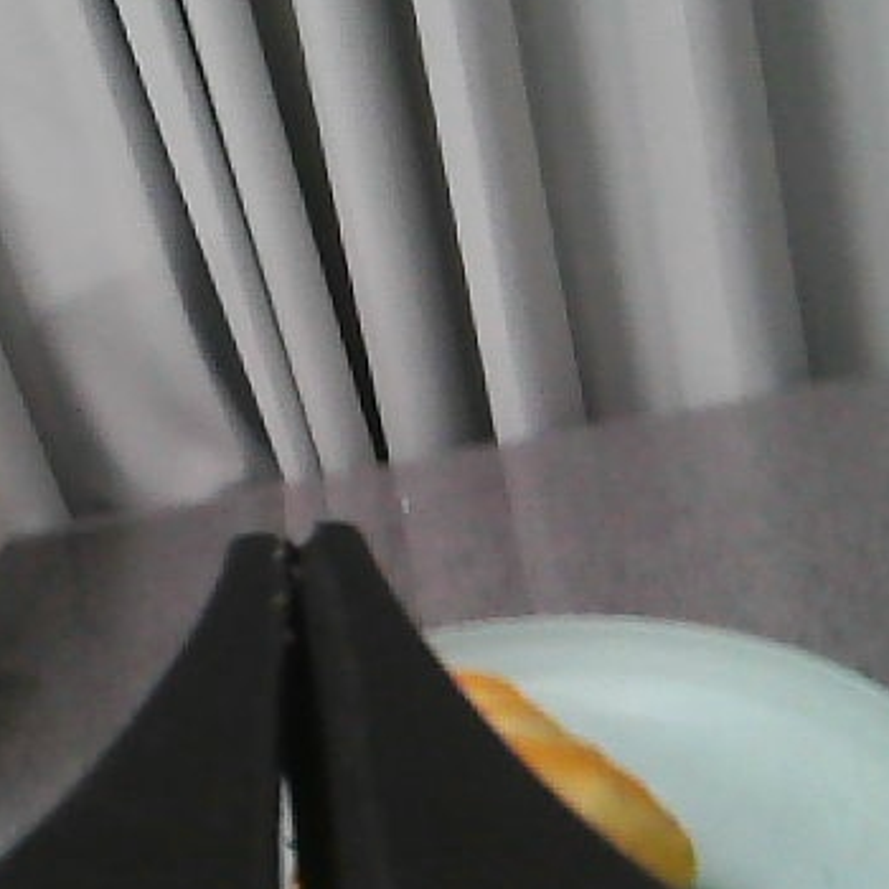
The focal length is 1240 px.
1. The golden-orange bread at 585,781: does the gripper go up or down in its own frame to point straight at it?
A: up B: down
B
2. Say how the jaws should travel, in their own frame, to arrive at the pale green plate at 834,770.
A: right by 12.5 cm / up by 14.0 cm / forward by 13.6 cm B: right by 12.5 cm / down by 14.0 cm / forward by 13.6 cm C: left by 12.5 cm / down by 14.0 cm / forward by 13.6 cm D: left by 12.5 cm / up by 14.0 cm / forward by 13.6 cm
B
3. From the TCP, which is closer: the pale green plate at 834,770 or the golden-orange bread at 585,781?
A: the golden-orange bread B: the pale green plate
A
